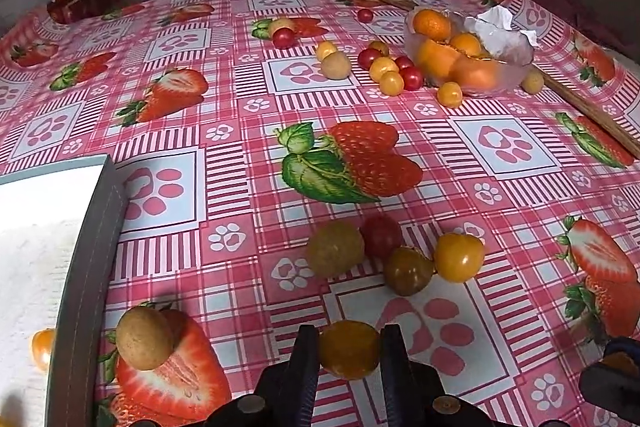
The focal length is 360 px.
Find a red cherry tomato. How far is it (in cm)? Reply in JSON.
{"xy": [380, 232], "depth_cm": 17.0}
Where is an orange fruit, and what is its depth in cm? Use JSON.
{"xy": [380, 65], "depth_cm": 27.3}
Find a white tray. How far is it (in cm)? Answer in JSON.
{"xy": [48, 269], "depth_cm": 15.1}
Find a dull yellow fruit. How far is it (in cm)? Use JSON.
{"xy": [143, 332], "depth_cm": 12.3}
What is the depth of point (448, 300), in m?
0.170
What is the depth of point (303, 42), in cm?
33.4
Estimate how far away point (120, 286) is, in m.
0.156
